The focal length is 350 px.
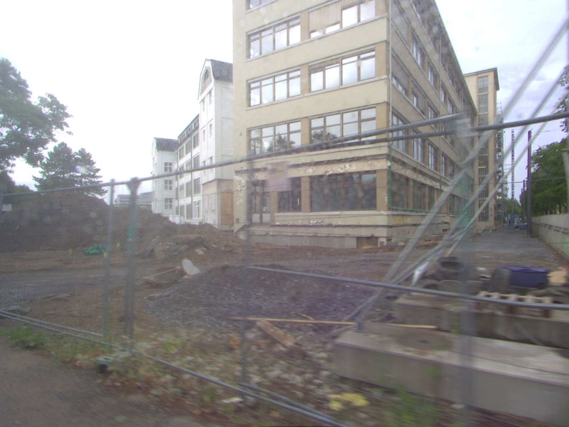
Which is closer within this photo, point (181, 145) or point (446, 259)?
point (446, 259)

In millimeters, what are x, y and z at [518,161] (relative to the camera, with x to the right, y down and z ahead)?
(4196, -898, 6114)

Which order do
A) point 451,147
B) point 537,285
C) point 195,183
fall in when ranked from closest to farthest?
point 537,285 → point 451,147 → point 195,183

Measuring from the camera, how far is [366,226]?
23222 millimetres

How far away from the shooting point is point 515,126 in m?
1.76

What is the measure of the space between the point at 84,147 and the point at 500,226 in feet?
285

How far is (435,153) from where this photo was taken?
36942mm

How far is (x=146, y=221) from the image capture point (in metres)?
20.9

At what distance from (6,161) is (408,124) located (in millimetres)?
26351

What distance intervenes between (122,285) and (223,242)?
9.94 meters

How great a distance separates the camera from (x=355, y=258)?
14543 mm

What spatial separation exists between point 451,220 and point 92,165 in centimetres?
6988

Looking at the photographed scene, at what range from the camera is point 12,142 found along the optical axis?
18.5m

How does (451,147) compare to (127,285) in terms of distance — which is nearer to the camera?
(127,285)

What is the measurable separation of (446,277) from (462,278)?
226 millimetres

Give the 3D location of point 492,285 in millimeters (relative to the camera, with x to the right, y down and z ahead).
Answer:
(3138, 1051, 5127)

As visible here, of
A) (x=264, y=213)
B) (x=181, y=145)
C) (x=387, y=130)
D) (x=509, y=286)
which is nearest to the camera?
(x=387, y=130)

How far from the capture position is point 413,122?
204 centimetres

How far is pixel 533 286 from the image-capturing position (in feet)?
18.5

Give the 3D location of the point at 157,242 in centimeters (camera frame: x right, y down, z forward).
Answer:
(-523, 115, 1461)

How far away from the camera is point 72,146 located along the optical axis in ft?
261

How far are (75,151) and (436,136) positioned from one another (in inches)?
3548

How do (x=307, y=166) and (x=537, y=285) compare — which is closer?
(x=537, y=285)
